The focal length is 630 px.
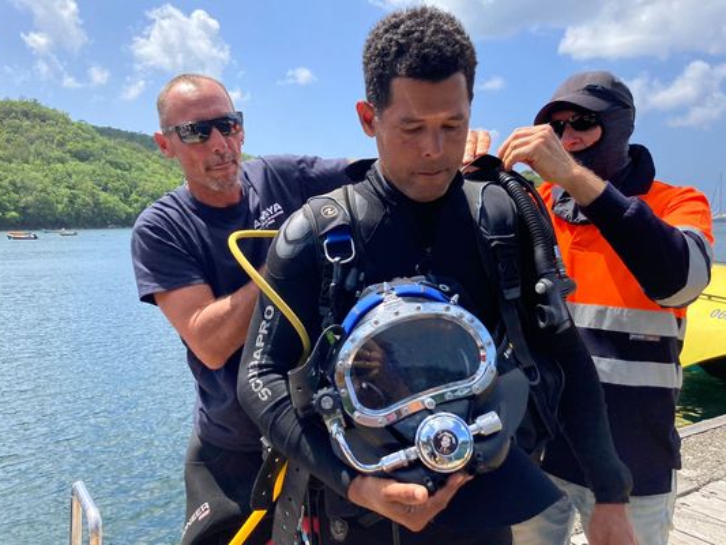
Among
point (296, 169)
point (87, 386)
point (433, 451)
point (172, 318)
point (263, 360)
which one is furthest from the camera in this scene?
point (87, 386)

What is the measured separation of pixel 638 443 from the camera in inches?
90.3

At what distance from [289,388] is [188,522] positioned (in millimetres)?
1132

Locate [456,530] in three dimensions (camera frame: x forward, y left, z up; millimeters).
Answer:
(1570, -233, -640)

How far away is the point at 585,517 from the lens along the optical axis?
2413 millimetres

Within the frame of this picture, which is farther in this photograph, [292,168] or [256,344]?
[292,168]

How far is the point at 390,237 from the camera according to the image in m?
1.64

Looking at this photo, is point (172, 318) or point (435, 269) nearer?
point (435, 269)

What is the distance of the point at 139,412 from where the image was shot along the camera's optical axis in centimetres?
1370

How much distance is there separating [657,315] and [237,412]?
153cm

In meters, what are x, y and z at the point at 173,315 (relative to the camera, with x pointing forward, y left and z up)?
(2.23, 0.67, -0.15)

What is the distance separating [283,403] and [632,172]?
5.59ft

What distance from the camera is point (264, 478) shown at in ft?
5.57

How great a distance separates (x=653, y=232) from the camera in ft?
6.54

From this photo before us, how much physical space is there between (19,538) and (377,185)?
9403 millimetres

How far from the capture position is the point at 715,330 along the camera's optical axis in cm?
968

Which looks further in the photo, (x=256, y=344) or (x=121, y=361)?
(x=121, y=361)

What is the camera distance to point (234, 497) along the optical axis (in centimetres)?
221

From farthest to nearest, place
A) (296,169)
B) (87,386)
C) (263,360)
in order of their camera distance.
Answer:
(87,386)
(296,169)
(263,360)

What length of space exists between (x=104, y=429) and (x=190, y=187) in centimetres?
1175

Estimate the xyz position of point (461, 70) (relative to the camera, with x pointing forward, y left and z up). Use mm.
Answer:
(1580, -245, 505)

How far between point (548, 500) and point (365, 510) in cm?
43

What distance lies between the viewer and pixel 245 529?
1842mm
